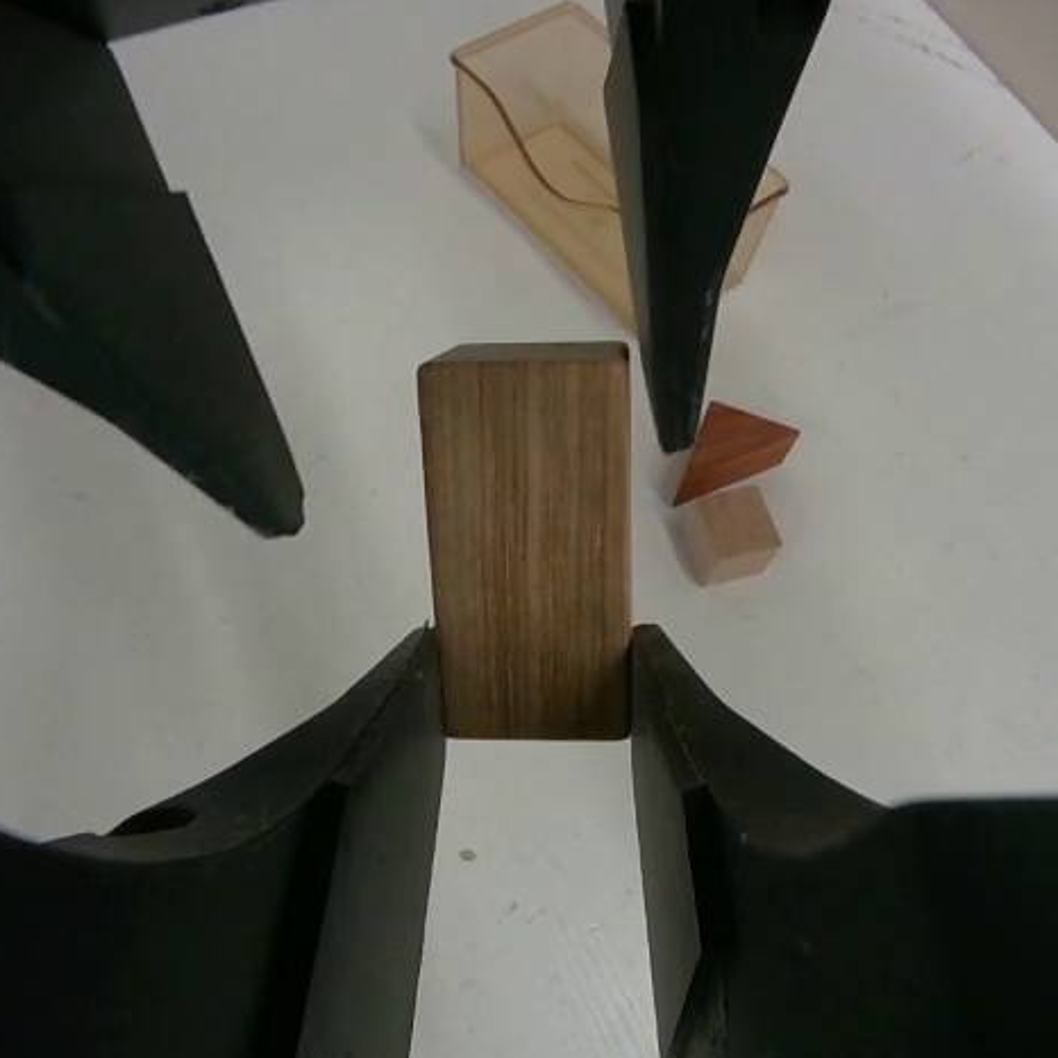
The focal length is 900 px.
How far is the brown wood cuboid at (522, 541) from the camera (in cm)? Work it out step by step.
True span ≈ 3.1 cm
Edges: (430, 541), (630, 541)
Apparent span = 630 − 430 = 200 px
Depth = focal length × true span ÷ apparent span = 900 × 3.1 ÷ 200 = 13.9 cm
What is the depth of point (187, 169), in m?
0.464
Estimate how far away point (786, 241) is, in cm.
48.4
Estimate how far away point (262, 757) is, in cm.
9.3
